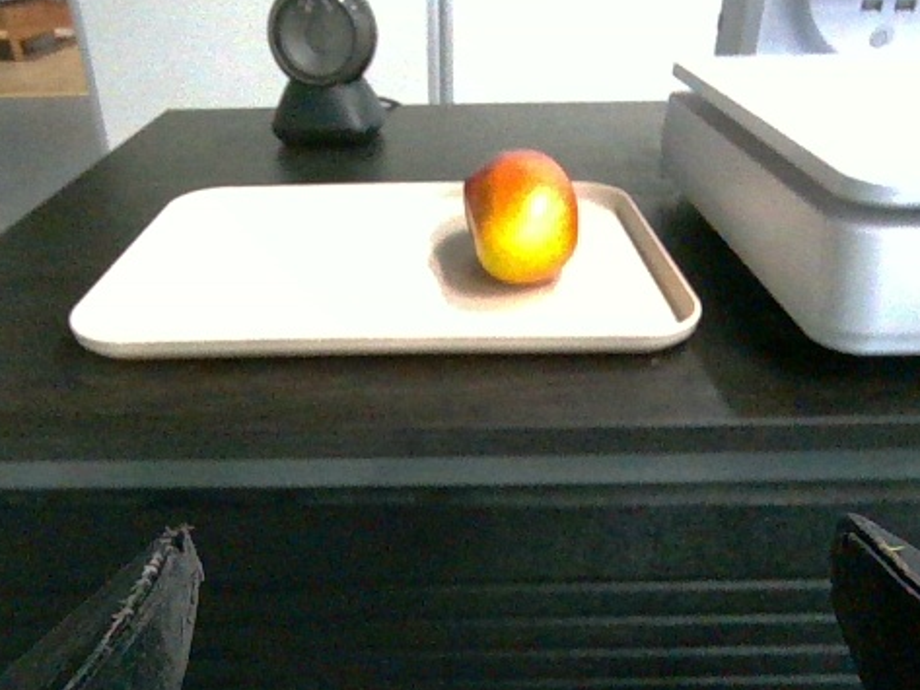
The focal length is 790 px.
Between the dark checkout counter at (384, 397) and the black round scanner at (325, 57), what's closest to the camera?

dark checkout counter

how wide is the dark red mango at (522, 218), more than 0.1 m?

No.

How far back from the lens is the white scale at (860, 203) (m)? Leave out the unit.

0.300

